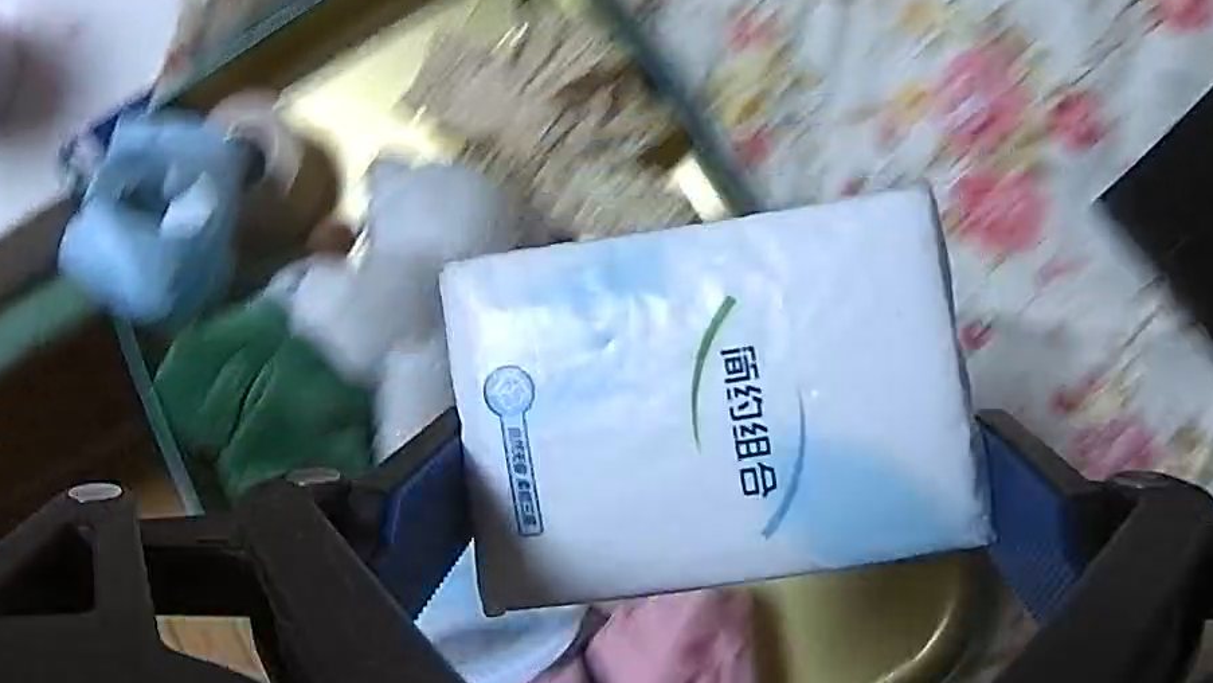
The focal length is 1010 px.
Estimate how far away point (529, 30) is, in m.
0.32
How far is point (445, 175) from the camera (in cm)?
28.8
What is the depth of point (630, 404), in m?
0.12
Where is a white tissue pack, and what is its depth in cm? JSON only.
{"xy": [726, 399], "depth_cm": 12.0}
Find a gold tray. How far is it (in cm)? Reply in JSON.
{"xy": [853, 636], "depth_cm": 27.3}
